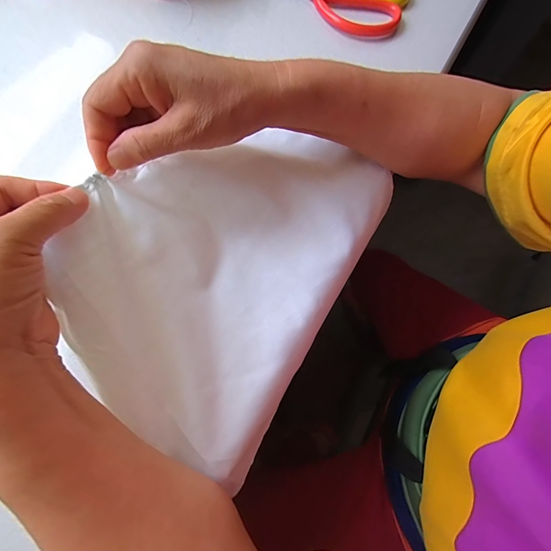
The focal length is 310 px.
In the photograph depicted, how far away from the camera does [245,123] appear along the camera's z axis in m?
0.208

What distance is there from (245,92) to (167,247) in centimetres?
11.9

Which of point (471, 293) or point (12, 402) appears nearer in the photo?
point (12, 402)

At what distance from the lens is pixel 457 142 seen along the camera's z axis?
25.5 centimetres

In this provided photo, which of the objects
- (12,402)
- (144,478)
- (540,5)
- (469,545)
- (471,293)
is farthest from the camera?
(471,293)

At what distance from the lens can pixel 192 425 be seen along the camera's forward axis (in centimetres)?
22.5

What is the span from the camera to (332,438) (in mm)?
807

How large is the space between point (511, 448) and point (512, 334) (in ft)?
0.352

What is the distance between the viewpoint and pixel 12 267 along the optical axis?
154 mm

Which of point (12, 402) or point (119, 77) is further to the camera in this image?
point (119, 77)

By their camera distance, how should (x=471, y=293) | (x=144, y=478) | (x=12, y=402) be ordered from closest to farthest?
(x=12, y=402) < (x=144, y=478) < (x=471, y=293)

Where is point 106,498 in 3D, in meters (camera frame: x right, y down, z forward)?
(-0.086, 0.114, 0.158)

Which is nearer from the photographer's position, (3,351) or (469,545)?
(3,351)

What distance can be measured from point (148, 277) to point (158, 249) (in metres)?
0.022

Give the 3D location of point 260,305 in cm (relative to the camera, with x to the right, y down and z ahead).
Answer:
(-1.2, 2.5, 25.2)

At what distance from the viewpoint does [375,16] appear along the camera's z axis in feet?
1.109

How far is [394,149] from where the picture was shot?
25.6 cm

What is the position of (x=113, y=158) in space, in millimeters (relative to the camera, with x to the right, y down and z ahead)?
(-107, -77, 209)

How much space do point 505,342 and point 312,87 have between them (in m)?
0.278

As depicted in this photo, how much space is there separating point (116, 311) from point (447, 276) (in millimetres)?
1359

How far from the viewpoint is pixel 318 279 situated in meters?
0.259

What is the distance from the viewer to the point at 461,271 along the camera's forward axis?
1.243 meters

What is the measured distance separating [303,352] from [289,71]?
20.6 cm
